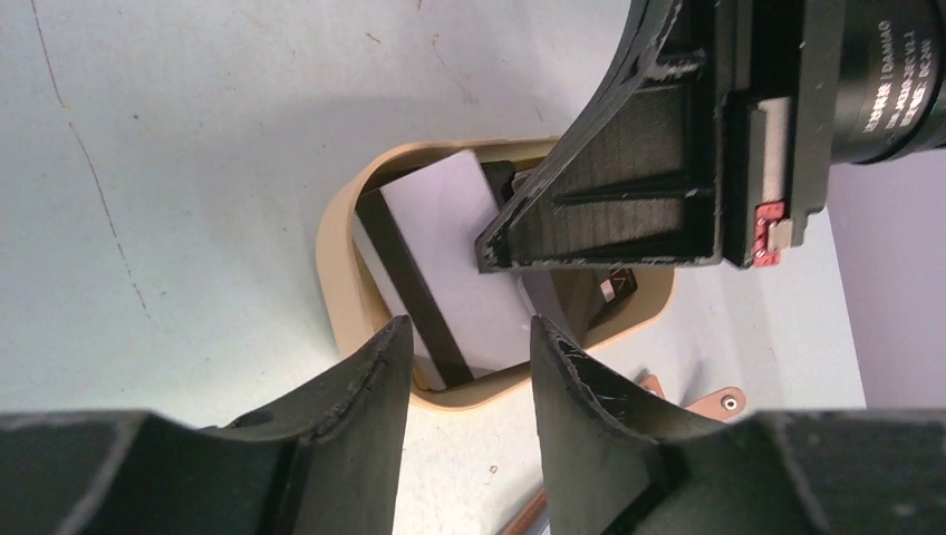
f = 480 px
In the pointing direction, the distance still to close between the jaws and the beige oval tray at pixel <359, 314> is 0.3 inches.
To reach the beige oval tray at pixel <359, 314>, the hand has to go left.
